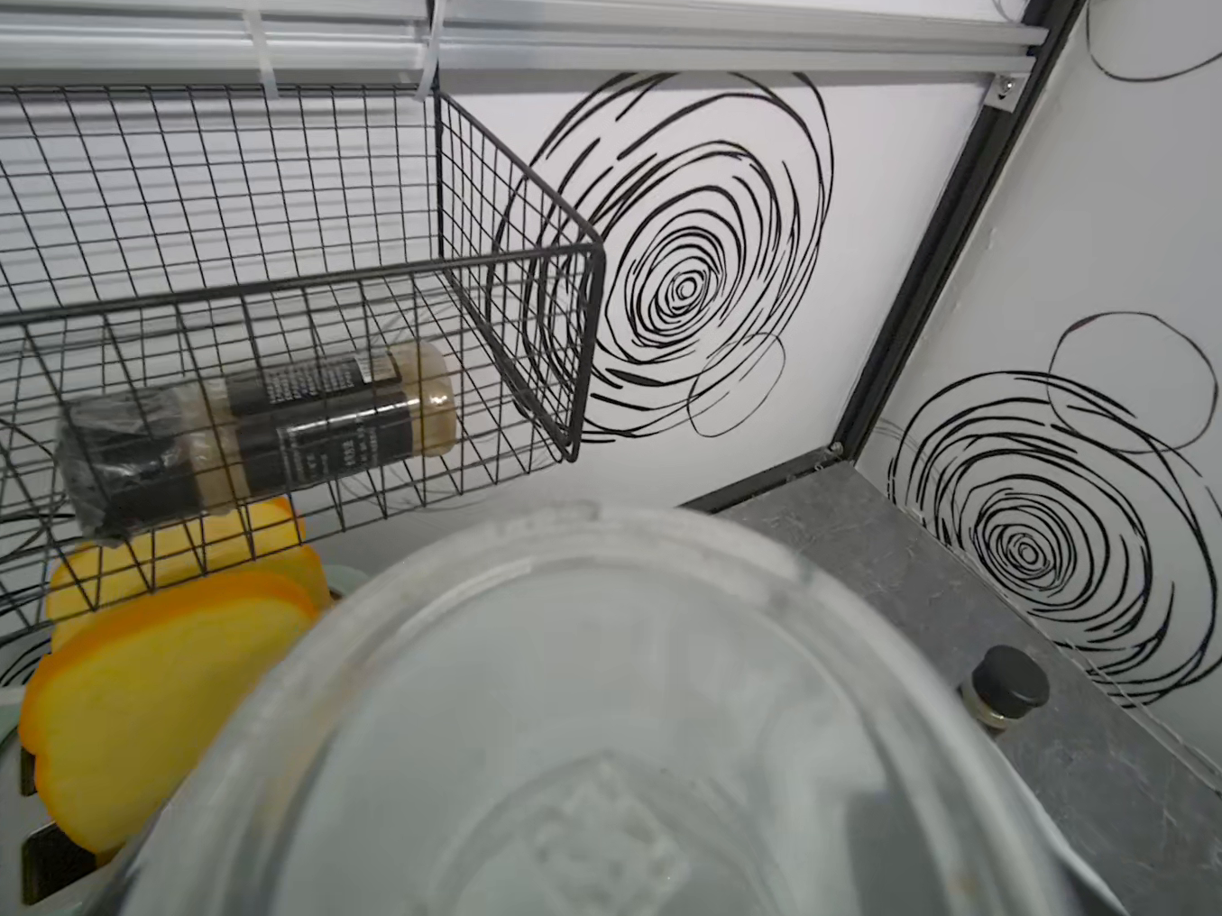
### Ignore everything else; how wide is the spice bottle? Reply in plain English.
That'd be about 3.7 cm.

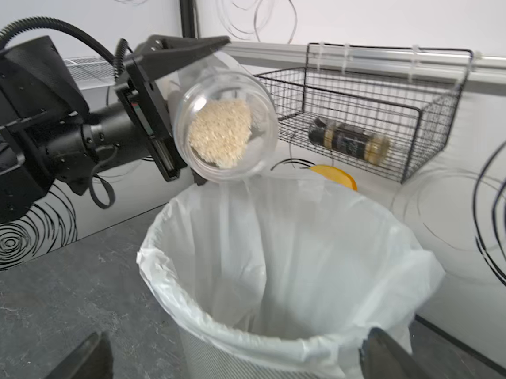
### Ignore everything else; how wide is the moldy rice? Reply in plain English.
That'd be about 4.4 cm.

